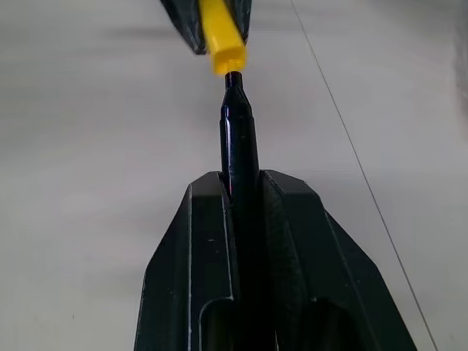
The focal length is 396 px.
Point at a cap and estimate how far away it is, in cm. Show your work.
Location: (220, 30)
Edges: (203, 35), (235, 26)
Size in pixels = √((235 − 203)² + (35 − 26)²) = 33 px
True size ≈ 1.0 cm
Depth = focal length × true size ÷ size in pixels = 396 × 1.0 ÷ 33 = 12.0 cm
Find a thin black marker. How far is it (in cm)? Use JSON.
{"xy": [235, 142], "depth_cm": 9.8}
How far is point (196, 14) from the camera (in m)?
0.12
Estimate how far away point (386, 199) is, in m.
0.28
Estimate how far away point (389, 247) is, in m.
0.26
